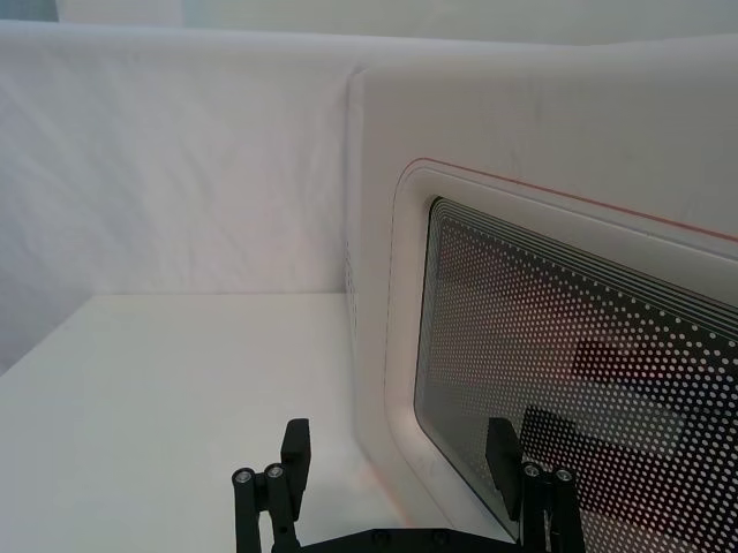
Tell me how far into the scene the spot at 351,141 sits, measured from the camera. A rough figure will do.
50 cm
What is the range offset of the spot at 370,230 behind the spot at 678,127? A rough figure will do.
14 cm
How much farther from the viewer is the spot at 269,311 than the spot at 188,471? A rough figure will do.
22 cm
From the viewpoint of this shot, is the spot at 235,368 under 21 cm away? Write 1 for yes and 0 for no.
0
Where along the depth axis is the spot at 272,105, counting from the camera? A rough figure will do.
49 cm
